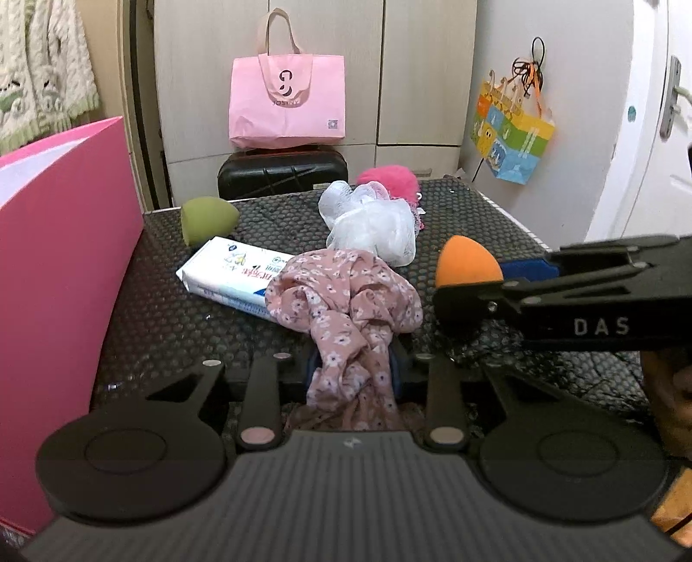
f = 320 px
Is the spot at pixel (139, 107) more remote from the camera than the spot at pixel (245, 202)?
Yes.
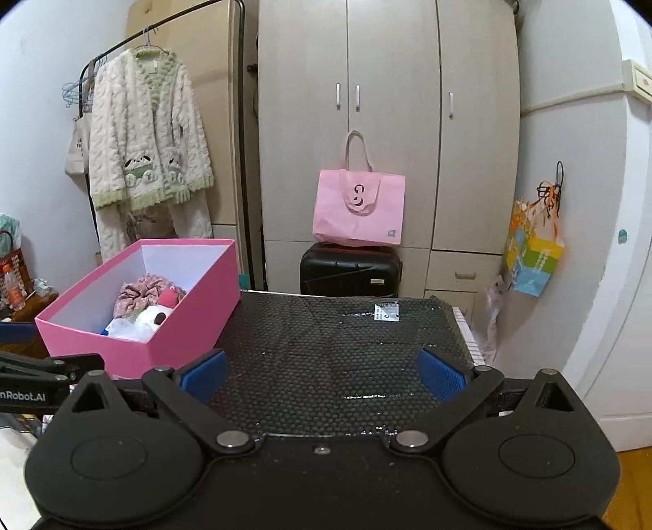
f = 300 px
Is the spot at pixel (386, 319) more remote from the camera than the spot at pixel (473, 83)?
No.
